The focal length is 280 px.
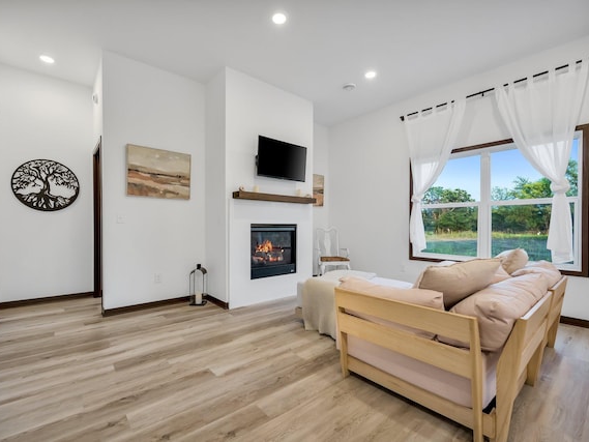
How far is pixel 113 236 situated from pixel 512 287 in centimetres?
378

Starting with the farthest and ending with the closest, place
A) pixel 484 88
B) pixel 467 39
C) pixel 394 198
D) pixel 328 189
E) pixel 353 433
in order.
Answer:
pixel 328 189
pixel 394 198
pixel 484 88
pixel 467 39
pixel 353 433

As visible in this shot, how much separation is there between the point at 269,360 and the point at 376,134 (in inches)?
162

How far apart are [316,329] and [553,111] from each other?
3.53m

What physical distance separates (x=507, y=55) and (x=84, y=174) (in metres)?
5.70

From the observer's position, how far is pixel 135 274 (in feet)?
11.2

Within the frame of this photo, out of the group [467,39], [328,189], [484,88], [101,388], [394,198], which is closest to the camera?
[101,388]

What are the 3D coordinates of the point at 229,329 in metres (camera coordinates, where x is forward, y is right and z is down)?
(2.86, -0.68, 1.12)

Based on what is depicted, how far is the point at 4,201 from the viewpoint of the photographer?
11.1 ft

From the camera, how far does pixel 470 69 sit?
3.71 m

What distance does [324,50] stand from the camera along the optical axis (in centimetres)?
324

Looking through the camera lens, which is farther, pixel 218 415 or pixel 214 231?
pixel 214 231

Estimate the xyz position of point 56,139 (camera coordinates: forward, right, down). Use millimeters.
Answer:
(3711, -3270, -1119)

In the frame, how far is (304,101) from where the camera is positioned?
4480 millimetres

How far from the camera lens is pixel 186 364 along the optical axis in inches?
84.3

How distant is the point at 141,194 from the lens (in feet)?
11.3

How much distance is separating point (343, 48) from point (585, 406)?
142 inches

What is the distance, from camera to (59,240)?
3.72 metres

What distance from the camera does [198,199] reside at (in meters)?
3.97

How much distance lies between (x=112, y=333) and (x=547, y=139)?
16.6 feet

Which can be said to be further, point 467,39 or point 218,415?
point 467,39

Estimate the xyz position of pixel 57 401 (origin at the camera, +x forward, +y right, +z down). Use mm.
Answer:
(1676, -1472, 1117)

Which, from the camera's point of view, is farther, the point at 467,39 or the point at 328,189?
the point at 328,189
